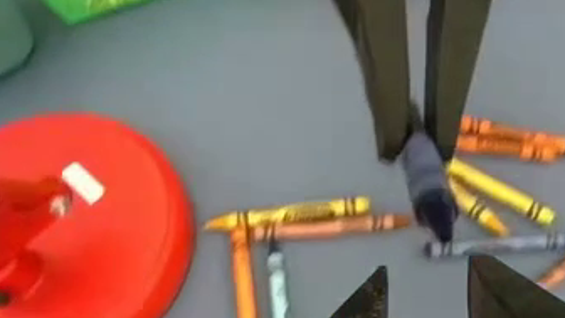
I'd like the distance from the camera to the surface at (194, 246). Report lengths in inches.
12.0
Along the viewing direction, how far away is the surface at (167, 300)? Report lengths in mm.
286
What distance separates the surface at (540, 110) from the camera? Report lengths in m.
0.333
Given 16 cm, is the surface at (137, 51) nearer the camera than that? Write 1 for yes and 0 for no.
0
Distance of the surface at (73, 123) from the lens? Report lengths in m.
0.323
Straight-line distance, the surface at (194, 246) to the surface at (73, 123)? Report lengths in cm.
9.7
